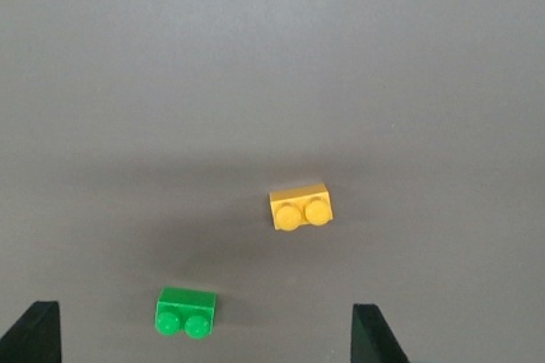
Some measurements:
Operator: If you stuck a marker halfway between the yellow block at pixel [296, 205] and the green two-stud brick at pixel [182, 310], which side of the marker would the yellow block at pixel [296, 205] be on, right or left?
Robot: right
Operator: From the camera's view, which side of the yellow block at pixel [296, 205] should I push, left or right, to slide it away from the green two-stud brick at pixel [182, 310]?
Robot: left
